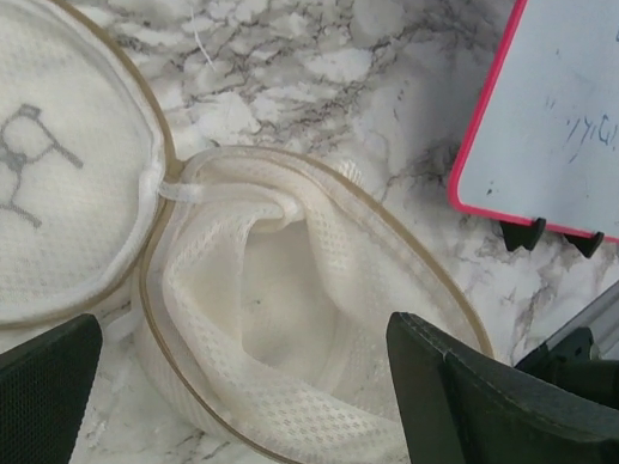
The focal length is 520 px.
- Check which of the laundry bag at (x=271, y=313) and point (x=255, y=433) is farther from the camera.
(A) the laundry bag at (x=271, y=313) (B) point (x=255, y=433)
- A
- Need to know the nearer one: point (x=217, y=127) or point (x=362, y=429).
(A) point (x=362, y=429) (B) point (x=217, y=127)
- A
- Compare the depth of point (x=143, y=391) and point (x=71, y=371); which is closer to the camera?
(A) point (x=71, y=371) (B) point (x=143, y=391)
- A
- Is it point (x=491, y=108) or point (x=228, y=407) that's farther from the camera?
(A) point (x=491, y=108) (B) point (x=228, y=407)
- A
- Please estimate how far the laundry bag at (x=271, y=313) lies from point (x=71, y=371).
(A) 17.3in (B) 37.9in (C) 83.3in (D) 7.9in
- D
